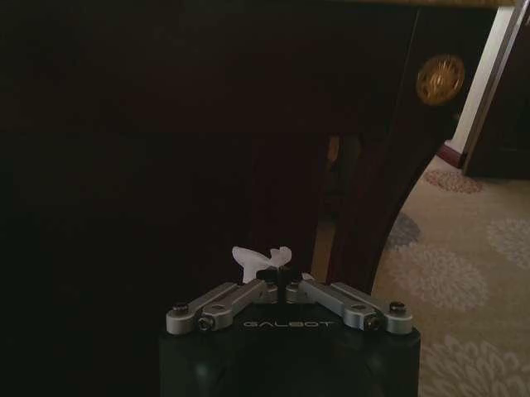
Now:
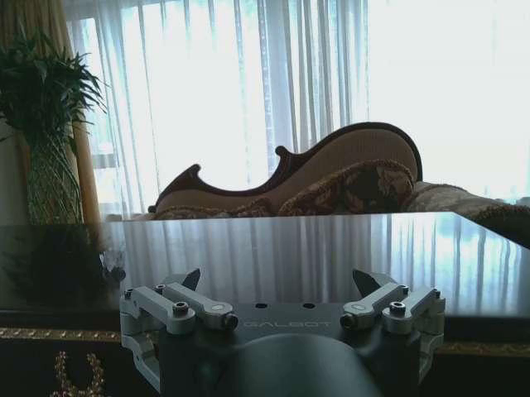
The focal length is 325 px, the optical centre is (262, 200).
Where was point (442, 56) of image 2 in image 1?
out of view
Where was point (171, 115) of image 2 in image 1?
out of view
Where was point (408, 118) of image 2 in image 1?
out of view
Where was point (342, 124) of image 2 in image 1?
out of view
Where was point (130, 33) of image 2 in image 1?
out of view
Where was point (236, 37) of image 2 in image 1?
out of view
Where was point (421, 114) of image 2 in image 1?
out of view
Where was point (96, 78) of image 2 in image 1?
out of view
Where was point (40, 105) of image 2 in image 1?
out of view
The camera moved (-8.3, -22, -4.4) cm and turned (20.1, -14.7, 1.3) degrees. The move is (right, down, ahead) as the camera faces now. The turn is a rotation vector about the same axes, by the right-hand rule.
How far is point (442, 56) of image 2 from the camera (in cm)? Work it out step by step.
Match in image 1: out of view, so can't triangulate
Depth ~ 230.0 cm
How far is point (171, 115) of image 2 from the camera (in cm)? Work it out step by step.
Match in image 1: out of view, so can't triangulate
Depth ~ 261.6 cm
